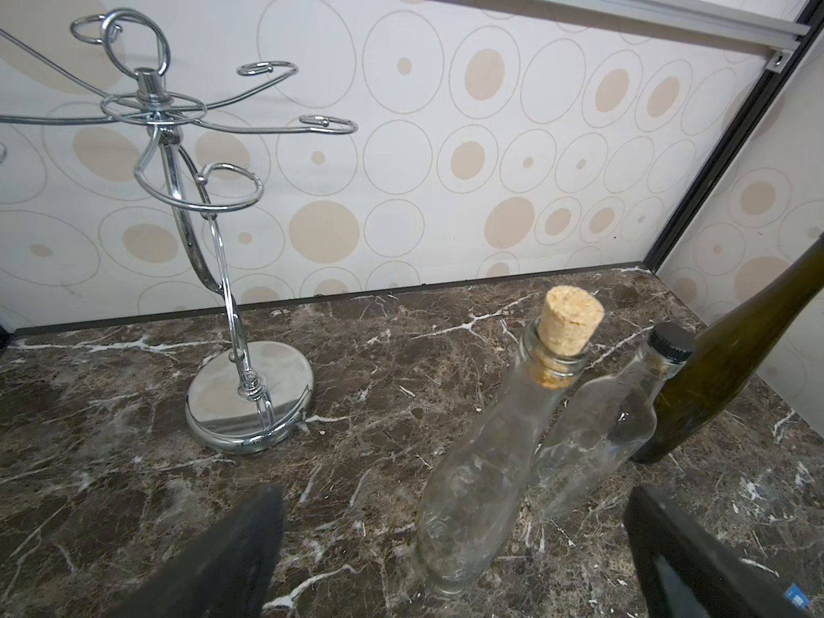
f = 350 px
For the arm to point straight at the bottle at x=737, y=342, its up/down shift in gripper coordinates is 9 cm down.
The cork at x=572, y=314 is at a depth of 13 cm.
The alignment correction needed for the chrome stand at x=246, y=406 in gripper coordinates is 25 cm left and 20 cm down.
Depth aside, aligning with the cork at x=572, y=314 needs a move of 4 cm right and 3 cm up.
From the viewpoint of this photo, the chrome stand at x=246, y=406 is 41 cm away.
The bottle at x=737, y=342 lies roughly 37 cm from the fingertips.
